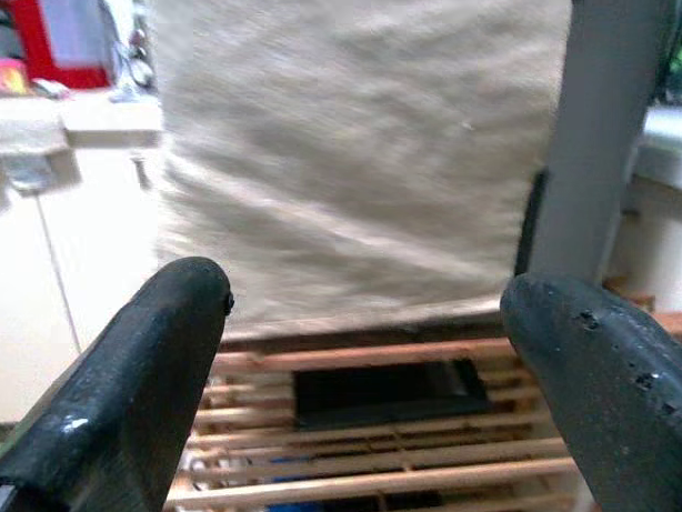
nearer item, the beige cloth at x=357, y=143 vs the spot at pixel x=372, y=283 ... the beige cloth at x=357, y=143
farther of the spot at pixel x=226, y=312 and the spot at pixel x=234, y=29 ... the spot at pixel x=234, y=29
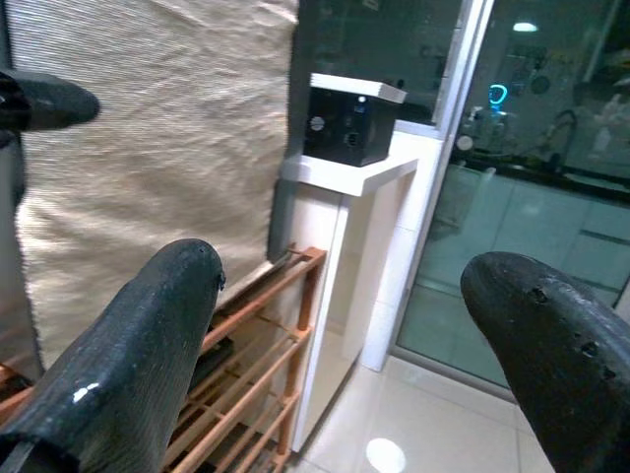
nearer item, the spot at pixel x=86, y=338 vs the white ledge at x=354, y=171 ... the spot at pixel x=86, y=338
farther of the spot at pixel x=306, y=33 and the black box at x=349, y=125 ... the black box at x=349, y=125
